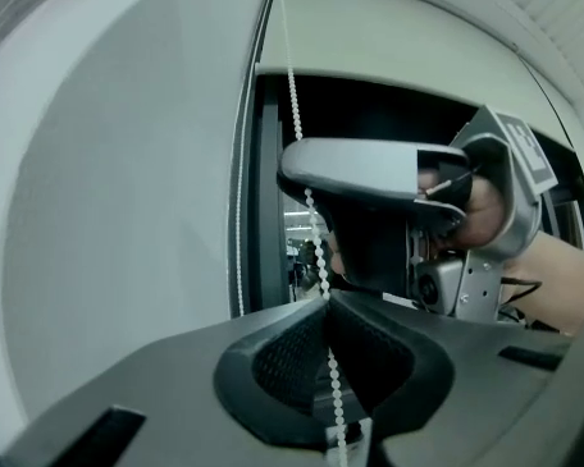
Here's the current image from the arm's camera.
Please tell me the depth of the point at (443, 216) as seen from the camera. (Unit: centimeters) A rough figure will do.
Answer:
Somewhere near 9cm.
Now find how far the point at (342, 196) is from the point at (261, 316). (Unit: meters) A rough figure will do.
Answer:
Approximately 0.07m.
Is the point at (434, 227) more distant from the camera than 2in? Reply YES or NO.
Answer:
YES
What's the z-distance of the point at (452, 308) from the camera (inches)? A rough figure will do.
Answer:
4in from the camera.
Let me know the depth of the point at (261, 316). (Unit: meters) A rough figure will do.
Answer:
The camera is 0.09m from the point at (261, 316).
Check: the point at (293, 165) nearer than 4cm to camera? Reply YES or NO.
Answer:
NO
